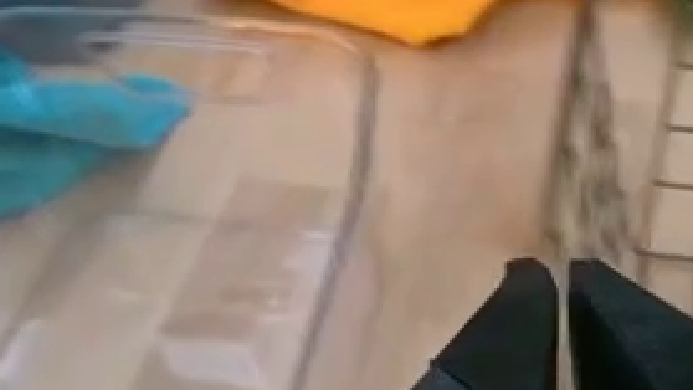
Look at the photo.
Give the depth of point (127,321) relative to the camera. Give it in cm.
about 35.3 cm
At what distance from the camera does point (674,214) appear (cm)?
about 33.7 cm
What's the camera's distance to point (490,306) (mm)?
about 88 mm
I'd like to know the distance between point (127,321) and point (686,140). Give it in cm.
about 26.2 cm
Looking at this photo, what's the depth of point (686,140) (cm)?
about 36.3 cm
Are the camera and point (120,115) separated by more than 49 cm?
nope
